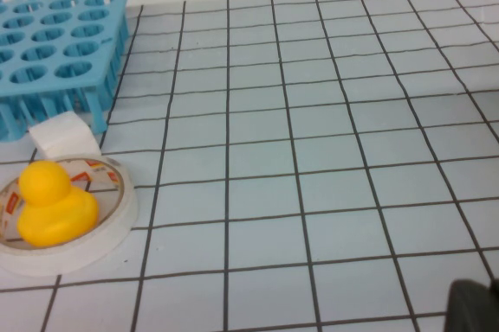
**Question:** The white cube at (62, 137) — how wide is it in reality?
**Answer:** 3.6 centimeters

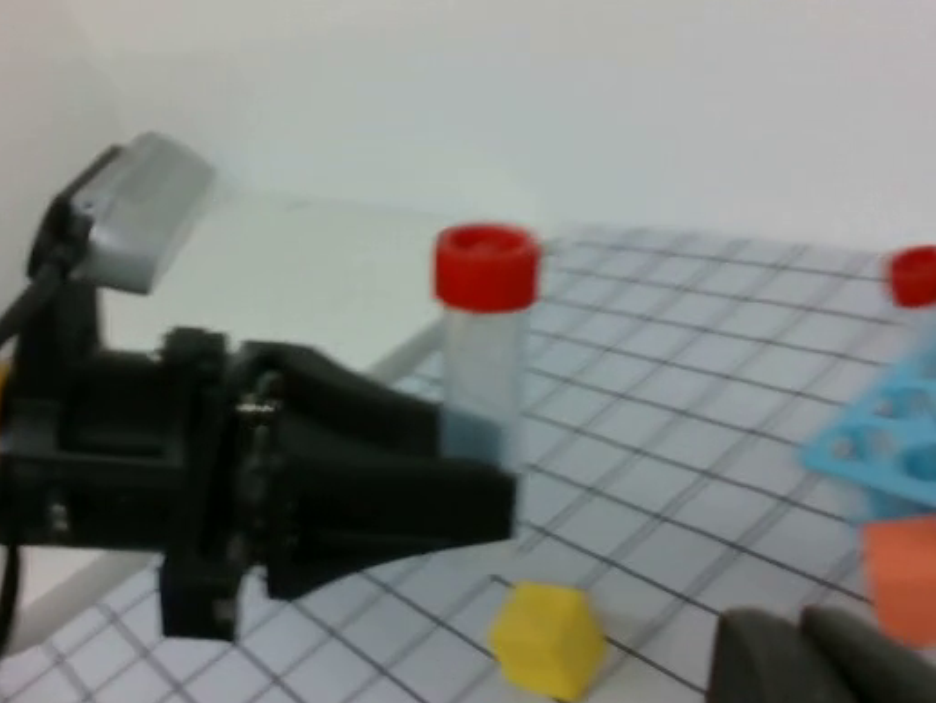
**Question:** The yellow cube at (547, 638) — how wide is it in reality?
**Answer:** 5.1 centimeters

